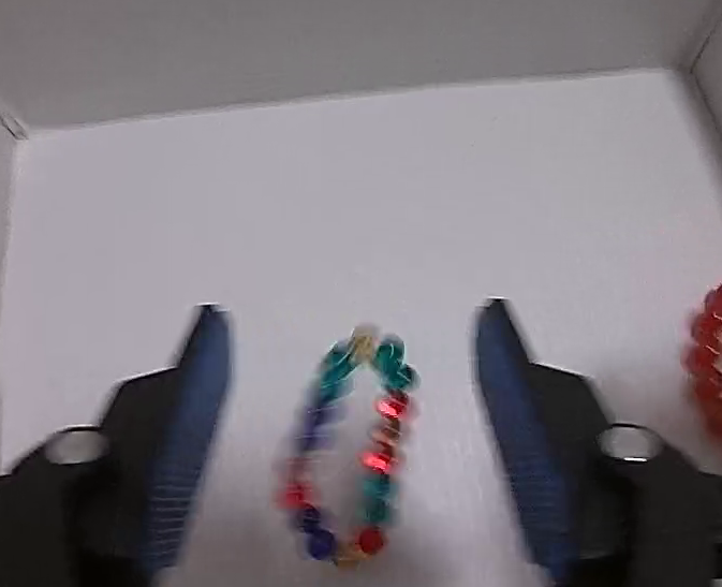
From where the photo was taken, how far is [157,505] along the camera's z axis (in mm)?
77

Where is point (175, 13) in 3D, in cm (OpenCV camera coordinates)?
(-6.6, -9.7, 21.2)

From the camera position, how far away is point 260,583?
202mm

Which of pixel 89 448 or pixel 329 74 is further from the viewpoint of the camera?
pixel 329 74

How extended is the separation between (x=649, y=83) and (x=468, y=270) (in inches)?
5.42

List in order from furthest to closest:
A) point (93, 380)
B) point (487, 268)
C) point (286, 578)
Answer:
point (487, 268) > point (93, 380) > point (286, 578)

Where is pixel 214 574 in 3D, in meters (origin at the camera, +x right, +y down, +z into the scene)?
(-0.047, 0.095, 0.202)

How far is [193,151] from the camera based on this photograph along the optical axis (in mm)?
258

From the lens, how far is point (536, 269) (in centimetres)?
24.6

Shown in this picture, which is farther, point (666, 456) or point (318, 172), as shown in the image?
point (318, 172)

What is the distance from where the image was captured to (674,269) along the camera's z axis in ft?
0.813

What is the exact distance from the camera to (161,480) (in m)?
0.080

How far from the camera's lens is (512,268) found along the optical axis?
0.808 ft

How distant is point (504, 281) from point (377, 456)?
0.081 meters

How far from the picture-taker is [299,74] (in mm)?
253

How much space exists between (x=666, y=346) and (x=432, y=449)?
0.323 feet
